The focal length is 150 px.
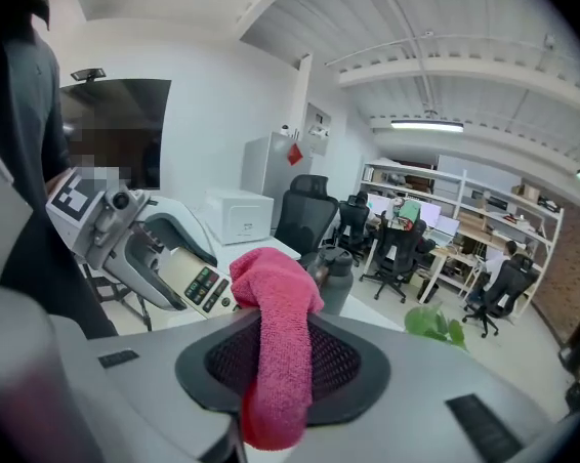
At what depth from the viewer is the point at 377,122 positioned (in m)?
2.691

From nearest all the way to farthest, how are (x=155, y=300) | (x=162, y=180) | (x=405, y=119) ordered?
(x=155, y=300)
(x=162, y=180)
(x=405, y=119)

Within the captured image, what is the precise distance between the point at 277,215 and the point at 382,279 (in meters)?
1.638

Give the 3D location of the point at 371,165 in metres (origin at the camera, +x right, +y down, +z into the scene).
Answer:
(1.745, -1.416, 2.964)

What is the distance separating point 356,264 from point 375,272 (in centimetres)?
34.8

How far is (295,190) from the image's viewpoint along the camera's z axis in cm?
129.2

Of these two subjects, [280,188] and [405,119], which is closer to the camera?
[280,188]

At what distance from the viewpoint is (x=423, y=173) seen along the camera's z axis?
7.490ft

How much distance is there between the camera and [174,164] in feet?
3.886

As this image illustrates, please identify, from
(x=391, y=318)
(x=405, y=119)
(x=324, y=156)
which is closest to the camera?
(x=391, y=318)

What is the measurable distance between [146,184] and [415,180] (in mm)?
5520

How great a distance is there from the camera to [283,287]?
9.8 centimetres

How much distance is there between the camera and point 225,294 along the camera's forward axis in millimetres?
120

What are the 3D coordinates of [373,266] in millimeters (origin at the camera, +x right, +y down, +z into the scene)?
(1419, 596, 2416)

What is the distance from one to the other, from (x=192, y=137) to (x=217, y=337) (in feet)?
5.692

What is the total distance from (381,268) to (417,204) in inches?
33.02

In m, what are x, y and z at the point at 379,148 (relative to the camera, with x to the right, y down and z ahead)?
(2.295, -2.136, 3.380)

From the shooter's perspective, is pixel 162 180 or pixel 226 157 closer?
pixel 162 180

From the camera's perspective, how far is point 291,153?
1301mm

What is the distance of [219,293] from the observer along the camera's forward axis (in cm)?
12.1

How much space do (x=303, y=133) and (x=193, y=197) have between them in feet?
4.776

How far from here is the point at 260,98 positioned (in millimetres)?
1449

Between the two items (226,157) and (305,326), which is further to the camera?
(226,157)
